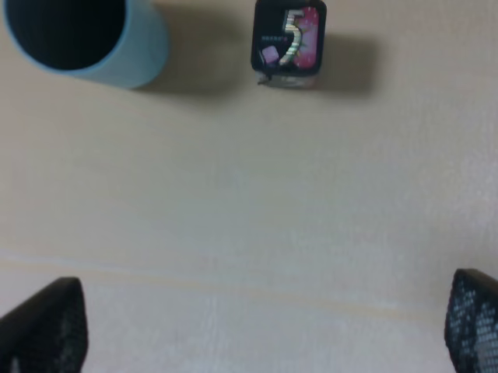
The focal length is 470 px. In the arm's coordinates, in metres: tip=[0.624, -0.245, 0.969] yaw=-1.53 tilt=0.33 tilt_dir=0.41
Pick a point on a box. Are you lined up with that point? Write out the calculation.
Box: pixel (289, 43)
Spot straight below the gripper: (291, 204)
Gap right in the image ≈ 0.001 m
Gap up in the image ≈ 0.100 m
Image right, in the arm's axes = (cos(yaw), sin(yaw)) = (cos(-1.53), sin(-1.53)) = (0.041, -0.999)
Image up, in the arm's axes = (-sin(yaw), cos(yaw)) = (0.999, 0.041)
Move = gap right × image right + gap up × image up = 0.001 × (0.041, -0.999) + 0.100 × (0.999, 0.041) = (0.100, 0.003) m
New position = tip + move = (0.624, -0.245) + (0.100, 0.003) = (0.724, -0.242) m
Distance to move = √(0.100² + 0.003²) = 0.100 m
Lined up (within 0.02 m)? 0.100 ≥ 0.02, so no
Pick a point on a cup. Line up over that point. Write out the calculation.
Cup: pixel (82, 36)
Spot straight below the gripper: (291, 204)
Gap right in the image ≈ -0.142 m
Gap up in the image ≈ 0.119 m
Image right, in the arm's axes = (cos(yaw), sin(yaw)) = (cos(-1.53), sin(-1.53)) = (0.041, -0.999)
Image up, in the arm's axes = (-sin(yaw), cos(yaw)) = (0.999, 0.041)
Move = gap right × image right + gap up × image up = -0.142 × (0.041, -0.999) + 0.119 × (0.999, 0.041) = (0.113, 0.147) m
New position = tip + move = (0.624, -0.245) + (0.113, 0.147) = (0.737, -0.098) m
Distance to move = √(0.113² + 0.147²) = 0.185 m
Already lined up (within 0.02 m)? 0.185 ≥ 0.02, so no
